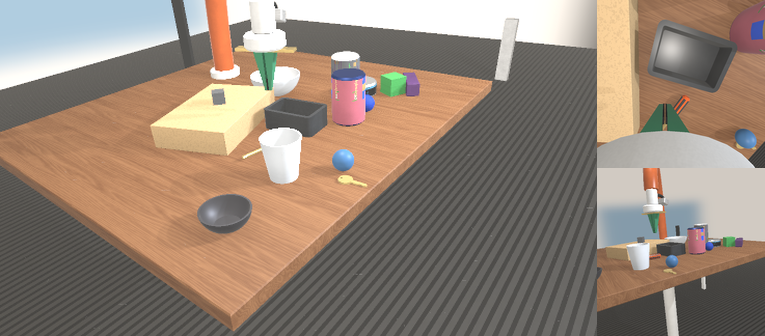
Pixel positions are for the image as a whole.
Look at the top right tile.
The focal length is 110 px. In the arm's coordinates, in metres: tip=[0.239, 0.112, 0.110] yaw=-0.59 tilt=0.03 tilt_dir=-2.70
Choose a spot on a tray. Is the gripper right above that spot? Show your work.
Tray: at (690, 56)
Where the gripper would land: (665, 81)
Gap right in the image: about 0.046 m
Gap up in the image: about 0.050 m
Image right, in the arm's axes = (cos(yaw), sin(yaw)) = (cos(-0.59), sin(-0.59)) = (0.831, -0.556)
Image up, in the arm's axes = (-sin(yaw), cos(yaw)) = (0.556, 0.831)
Move = gap right * image right + gap up * image up = 0.046 * (0.831, -0.556) + 0.050 * (0.556, 0.831) = (0.066, 0.016) m
New position = tip + move = (0.239, 0.112) + (0.066, 0.016) = (0.305, 0.128) m
Distance to move = sqrt(0.066^2 + 0.016^2) = 0.068 m
Lined up (within 0.02 m)? 0.068 >= 0.02, so no
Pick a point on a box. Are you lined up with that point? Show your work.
Box: at (606, 65)
Where the gripper would land: (665, 81)
Gap right in the image: about -0.087 m
Gap up in the image: about 0.040 m
Image right, in the arm's axes = (cos(yaw), sin(yaw)) = (cos(-0.59), sin(-0.59)) = (0.831, -0.556)
Image up, in the arm's axes = (-sin(yaw), cos(yaw)) = (0.556, 0.831)
Move = gap right * image right + gap up * image up = -0.087 * (0.831, -0.556) + 0.040 * (0.556, 0.831) = (-0.050, 0.082) m
New position = tip + move = (0.239, 0.112) + (-0.050, 0.082) = (0.189, 0.194) m
Distance to move = sqrt((-0.050)^2 + 0.082^2) = 0.096 m
Lined up (within 0.02 m)? 0.096 >= 0.02, so no
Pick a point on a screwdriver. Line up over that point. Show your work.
Screwdriver: at (680, 106)
Where the gripper would land: (665, 81)
Gap right in the image: about 0.030 m
Gap up in the image: about -0.046 m
Image right, in the arm's axes = (cos(yaw), sin(yaw)) = (cos(-0.59), sin(-0.59)) = (0.831, -0.556)
Image up, in the arm's axes = (-sin(yaw), cos(yaw)) = (0.556, 0.831)
Move = gap right * image right + gap up * image up = 0.030 * (0.831, -0.556) + (-0.046) * (0.556, 0.831) = (-0.001, -0.055) m
New position = tip + move = (0.239, 0.112) + (-0.001, -0.055) = (0.238, 0.057) m
Distance to move = sqrt((-0.001)^2 + (-0.055)^2) = 0.055 m
Already lined up (within 0.02 m)? 0.055 >= 0.02, so no
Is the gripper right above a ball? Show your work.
Ball: at (745, 138)
Where the gripper would land: (665, 81)
Gap right in the image: about 0.167 m
Gap up in the image: about -0.113 m
Image right, in the arm's axes = (cos(yaw), sin(yaw)) = (cos(-0.59), sin(-0.59)) = (0.831, -0.556)
Image up, in the arm's axes = (-sin(yaw), cos(yaw)) = (0.556, 0.831)
Move = gap right * image right + gap up * image up = 0.167 * (0.831, -0.556) + (-0.113) * (0.556, 0.831) = (0.076, -0.187) m
New position = tip + move = (0.239, 0.112) + (0.076, -0.187) = (0.315, -0.075) m
Distance to move = sqrt(0.076^2 + (-0.187)^2) = 0.202 m
Lined up (within 0.02 m)? 0.202 >= 0.02, so no
